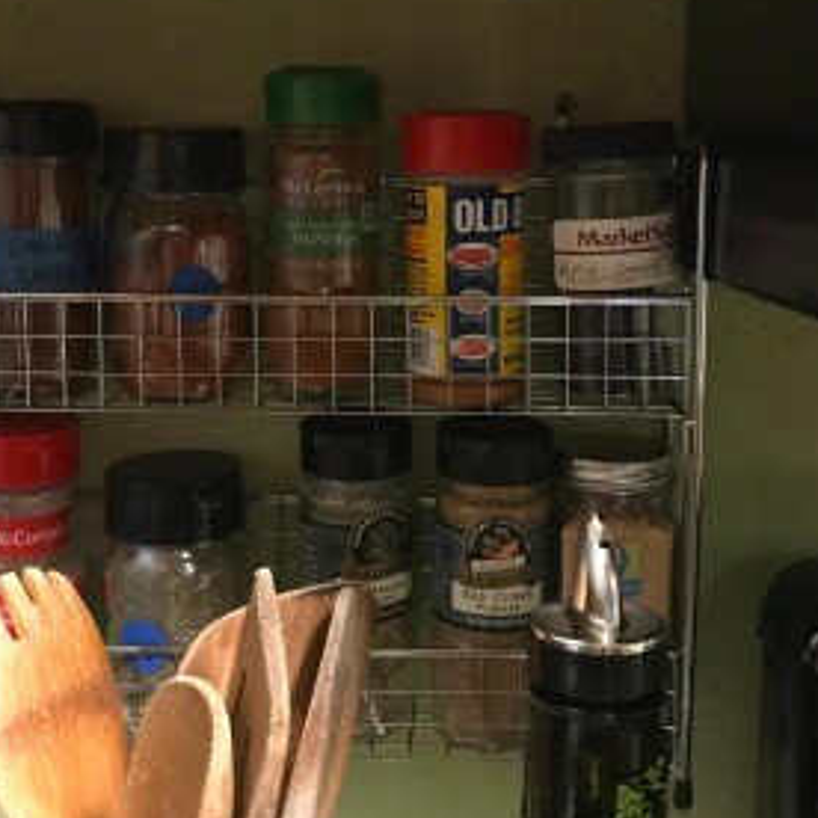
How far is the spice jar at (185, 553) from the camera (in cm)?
80.4
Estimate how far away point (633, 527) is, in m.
0.824
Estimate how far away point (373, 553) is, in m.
0.820
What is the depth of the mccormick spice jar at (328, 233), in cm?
80.1
